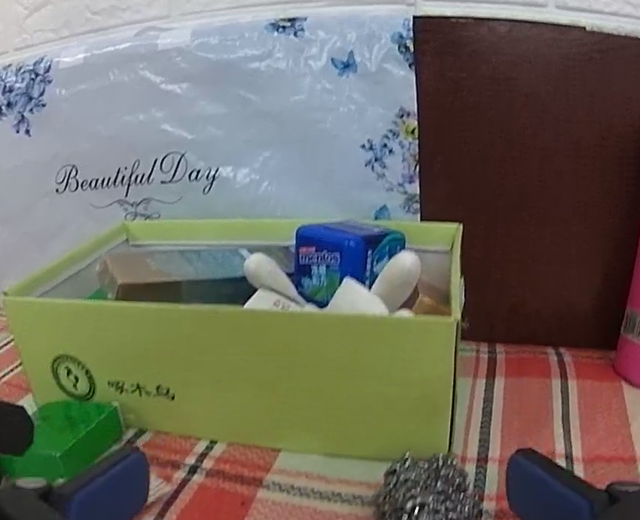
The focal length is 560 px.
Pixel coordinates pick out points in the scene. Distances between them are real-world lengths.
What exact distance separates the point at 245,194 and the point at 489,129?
7.58 inches

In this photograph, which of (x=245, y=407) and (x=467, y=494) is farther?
(x=245, y=407)

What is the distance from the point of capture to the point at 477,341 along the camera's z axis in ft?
1.391

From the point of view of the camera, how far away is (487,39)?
361mm

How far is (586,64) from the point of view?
34.6cm

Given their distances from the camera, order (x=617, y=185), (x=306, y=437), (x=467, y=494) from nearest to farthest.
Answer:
(x=467, y=494) < (x=306, y=437) < (x=617, y=185)

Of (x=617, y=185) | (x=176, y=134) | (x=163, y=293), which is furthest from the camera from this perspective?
(x=176, y=134)

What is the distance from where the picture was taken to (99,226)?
48.5 cm

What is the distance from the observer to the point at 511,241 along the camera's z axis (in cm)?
39.6

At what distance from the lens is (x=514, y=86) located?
365 mm

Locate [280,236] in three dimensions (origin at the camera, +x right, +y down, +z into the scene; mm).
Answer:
(-30, -18, 427)

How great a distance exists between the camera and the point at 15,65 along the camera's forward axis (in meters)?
0.465

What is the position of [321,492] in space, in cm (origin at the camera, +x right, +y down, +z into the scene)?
(0.1, 12.0, 27.2)

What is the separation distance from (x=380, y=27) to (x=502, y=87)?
0.096 meters

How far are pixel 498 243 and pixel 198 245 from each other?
233 millimetres

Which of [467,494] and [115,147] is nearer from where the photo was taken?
[467,494]

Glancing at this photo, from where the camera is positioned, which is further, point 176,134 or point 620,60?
point 176,134

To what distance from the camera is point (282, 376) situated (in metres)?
0.283

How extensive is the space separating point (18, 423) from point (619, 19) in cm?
43.8

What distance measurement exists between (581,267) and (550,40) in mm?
167

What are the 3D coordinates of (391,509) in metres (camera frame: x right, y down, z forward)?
(0.031, 0.106, 0.222)

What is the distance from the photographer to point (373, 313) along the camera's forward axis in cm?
27.0

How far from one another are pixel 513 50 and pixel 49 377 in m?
0.383
